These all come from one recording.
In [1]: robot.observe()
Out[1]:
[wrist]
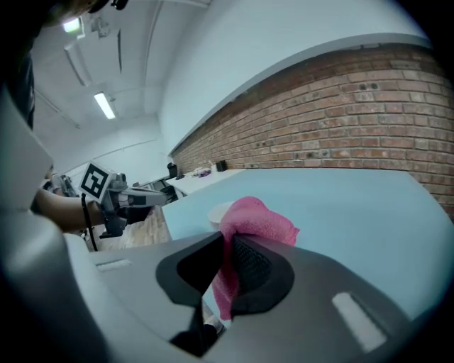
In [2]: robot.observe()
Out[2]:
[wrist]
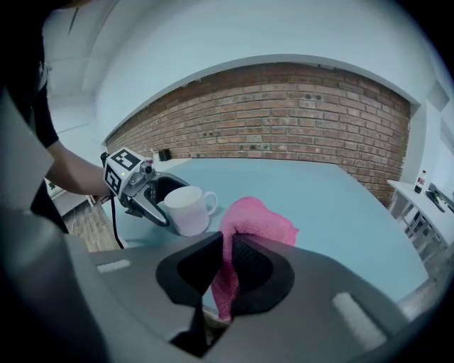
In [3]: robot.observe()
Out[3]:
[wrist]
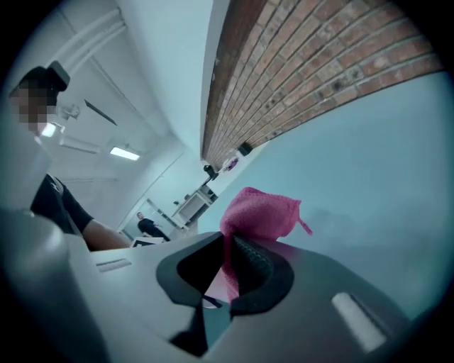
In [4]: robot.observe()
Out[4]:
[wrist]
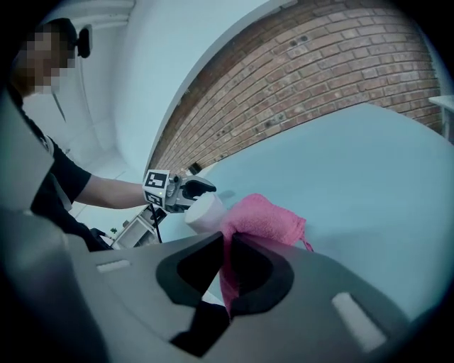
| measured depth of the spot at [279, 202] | 8.3 inches. |
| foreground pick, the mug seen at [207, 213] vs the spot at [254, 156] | The mug seen at [207, 213]. |
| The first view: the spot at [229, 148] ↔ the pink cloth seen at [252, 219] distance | 41.9 inches. |
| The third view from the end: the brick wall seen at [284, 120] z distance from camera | 22.8 inches. |
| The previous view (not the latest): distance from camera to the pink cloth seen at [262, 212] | 3.9 inches. |
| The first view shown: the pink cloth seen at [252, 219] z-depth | 3.8 inches. |
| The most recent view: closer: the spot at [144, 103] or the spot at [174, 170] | The spot at [144, 103]. |
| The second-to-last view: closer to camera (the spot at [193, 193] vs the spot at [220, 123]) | The spot at [220, 123]. |
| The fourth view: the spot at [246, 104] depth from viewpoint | 23.2 inches. |
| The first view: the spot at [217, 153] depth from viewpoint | 50.6 inches. |
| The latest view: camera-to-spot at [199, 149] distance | 40.8 inches. |
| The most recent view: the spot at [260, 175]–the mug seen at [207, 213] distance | 8.9 inches. |
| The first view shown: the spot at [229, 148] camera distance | 43.0 inches. |
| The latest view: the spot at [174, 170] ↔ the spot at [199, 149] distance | 30.8 inches. |
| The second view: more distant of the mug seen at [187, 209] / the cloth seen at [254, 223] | The mug. |
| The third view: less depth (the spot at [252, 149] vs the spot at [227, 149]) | The spot at [252, 149]. |
